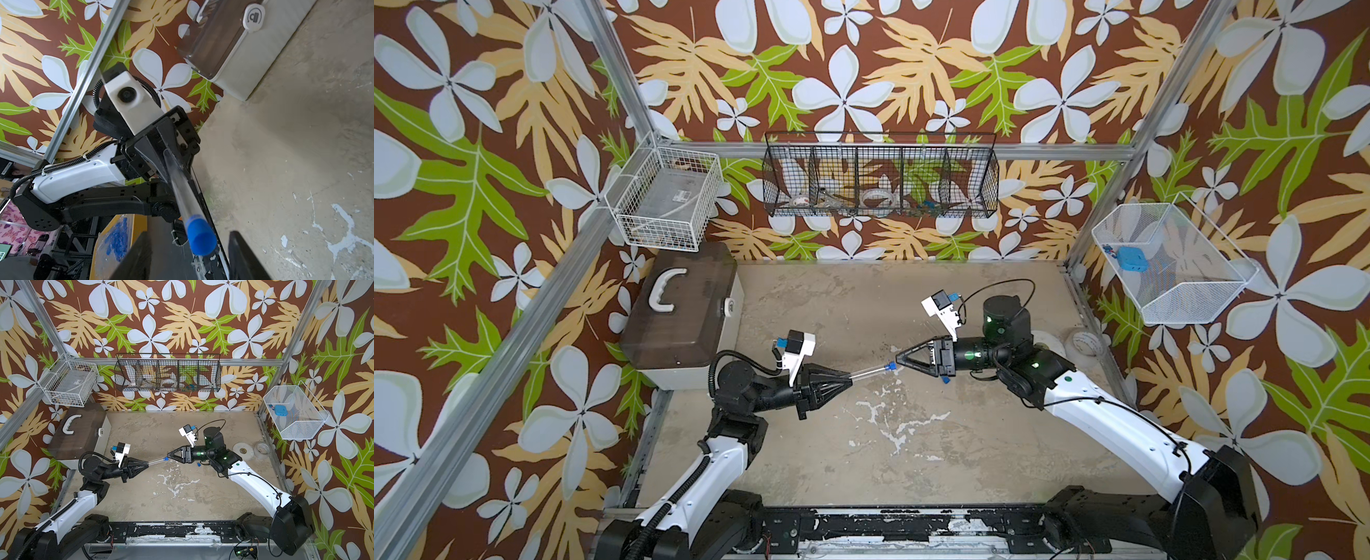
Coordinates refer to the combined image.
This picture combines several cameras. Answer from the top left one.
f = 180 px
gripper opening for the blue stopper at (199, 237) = 1.3 centimeters
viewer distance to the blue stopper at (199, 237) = 8.8 centimeters
